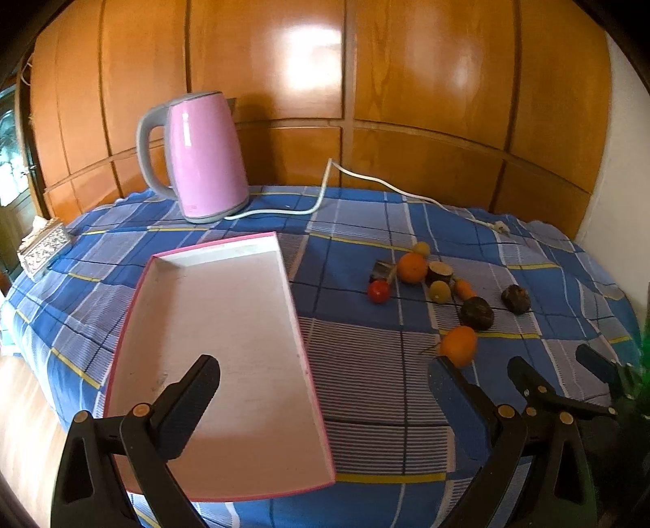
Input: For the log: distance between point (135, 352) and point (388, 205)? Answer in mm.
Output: 486 millimetres
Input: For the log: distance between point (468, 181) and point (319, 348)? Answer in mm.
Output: 523 millimetres
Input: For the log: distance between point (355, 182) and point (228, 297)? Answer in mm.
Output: 406 millimetres
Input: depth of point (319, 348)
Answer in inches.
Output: 9.1 inches
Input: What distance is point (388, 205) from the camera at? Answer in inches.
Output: 18.6 inches
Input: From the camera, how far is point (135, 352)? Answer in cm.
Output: 20.6 centimetres
